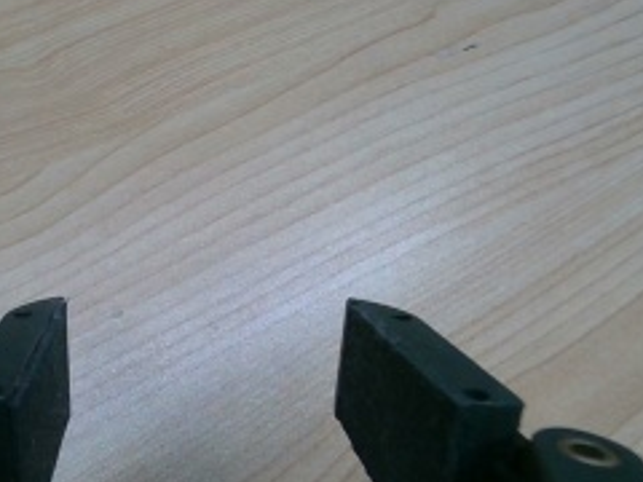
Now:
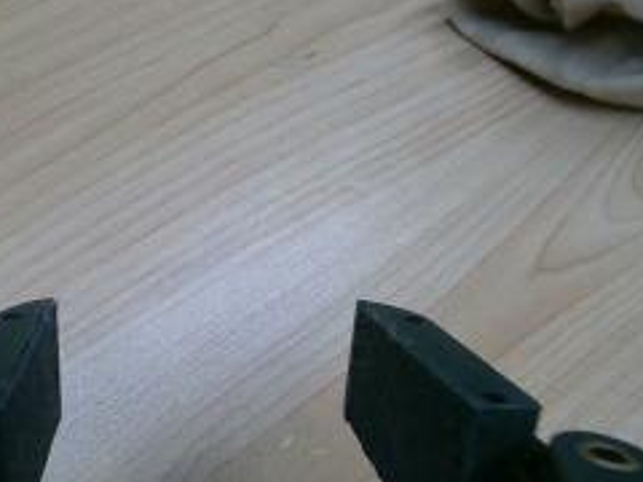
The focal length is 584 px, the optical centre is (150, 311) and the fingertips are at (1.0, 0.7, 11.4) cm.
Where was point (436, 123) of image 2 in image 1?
[610, 126]
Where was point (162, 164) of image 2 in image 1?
[320, 145]
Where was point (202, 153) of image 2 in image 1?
[361, 138]
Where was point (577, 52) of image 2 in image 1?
out of view
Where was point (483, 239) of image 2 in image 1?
out of view
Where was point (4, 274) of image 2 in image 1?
[161, 240]
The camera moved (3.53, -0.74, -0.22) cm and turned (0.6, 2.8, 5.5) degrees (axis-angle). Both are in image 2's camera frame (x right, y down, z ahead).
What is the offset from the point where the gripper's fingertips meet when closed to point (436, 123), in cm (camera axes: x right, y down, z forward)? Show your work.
Same point in image 1: (610, 126)
Lens distortion: small
With the camera's turn undone = (610, 126) rotated by (-0.6, -2.8, -5.5) degrees = (545, 99)
Shift in x = 545 - 436 = 109 px
Pixels from centre = 545 - 150 = 395 px
Depth = (focal length × move right - pixels from centre × move ahead) / shift = (584 × 3.53 - 395 × (-0.22)) / 109 = (2061.52 - (-86.9)) / 109 = 2148.42 / 109 = 19.7 cm
Right of the camera ≈ 9.8 cm
Down from the camera ≈ -6.4 cm
From the fingertips = (right, down, depth) - fingertips = (9.8, -6.4, 19.7) - (1.0, 0.7, 11.4) = (8.8, -7.1, 8.3) cm
Is that point where the fingertips would close? no
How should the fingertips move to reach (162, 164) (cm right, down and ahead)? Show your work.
Same point in image 1: (320, 145)
Lens distortion: small
With the camera's turn undone = (320, 145) rotated by (-0.6, -2.8, -5.5) degrees = (273, 140)
Shift in x = 273 - 162 = 111 px
Pixels from centre = 273 - 150 = 123 px
Depth = (focal length × move right - pixels from centre × move ahead) / shift = (584 × 3.53 - 123 × (-0.22)) / 111 = (2061.52 - (-27.06)) / 111 = 2088.58 / 111 = 18.8 cm
Right of the camera = (x - centre x) × depth / focal length = (162 - 150) × 18.8 / 584 = 0.4 cm
Down from the camera = (y - centre y) × depth / focal length = (164 - 311) × 18.8 / 584 = -4.7 cm
From the fingertips = (right, down, depth) - fingertips = (0.4, -4.7, 18.8) - (1.0, 0.7, 11.4) = (-0.6, -5.4, 7.4) cm
Is that point where the fingertips would close? no
